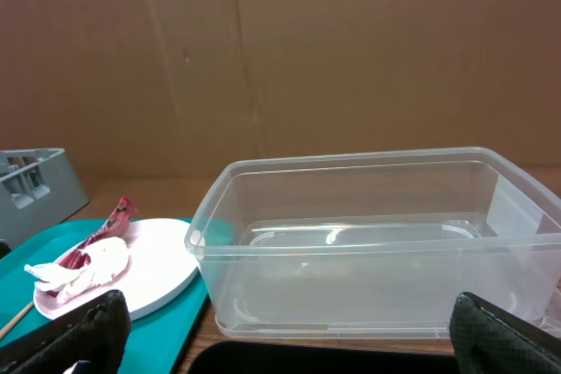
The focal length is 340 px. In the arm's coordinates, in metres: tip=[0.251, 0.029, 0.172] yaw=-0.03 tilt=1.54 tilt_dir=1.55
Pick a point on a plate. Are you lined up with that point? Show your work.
Plate: pixel (156, 264)
Going straight down, the gripper lands: below the image
Error right in the image ~ -0.185 m
Error up in the image ~ 0.261 m
Image right, in the arm's axes = (cos(yaw), sin(yaw)) = (cos(-0.03), sin(-0.03)) = (1.000, -0.030)
Image up, in the arm's axes = (-sin(yaw), cos(yaw)) = (0.030, 1.000)
Move = error right * image right + error up * image up = -0.185 * (1.000, -0.030) + 0.261 * (0.030, 1.000) = (-0.177, 0.267) m
Target = tip + move = (0.251, 0.029) + (-0.177, 0.267) = (0.074, 0.296) m
Length of the move = sqrt((-0.177)**2 + 0.267**2) = 0.320 m
Lined up (within 0.02 m)? 0.320 >= 0.02, so no
